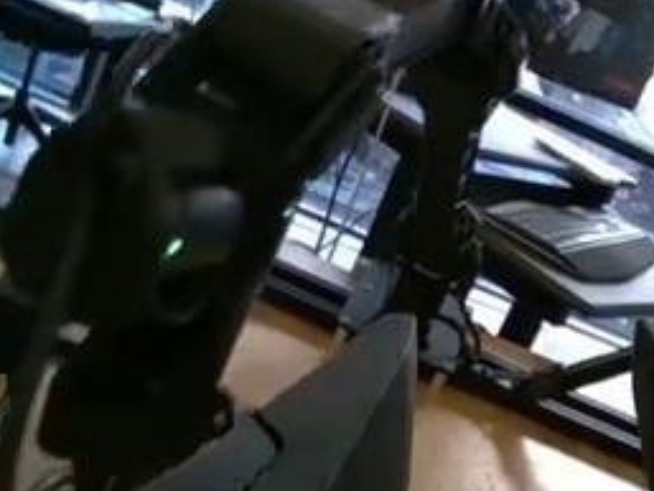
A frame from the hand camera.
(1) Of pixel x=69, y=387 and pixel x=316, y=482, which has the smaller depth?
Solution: pixel x=316, y=482
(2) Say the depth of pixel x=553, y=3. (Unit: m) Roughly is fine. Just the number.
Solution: 1.31
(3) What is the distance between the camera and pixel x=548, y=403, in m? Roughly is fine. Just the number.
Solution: 0.84
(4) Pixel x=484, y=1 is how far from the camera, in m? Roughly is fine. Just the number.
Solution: 0.52
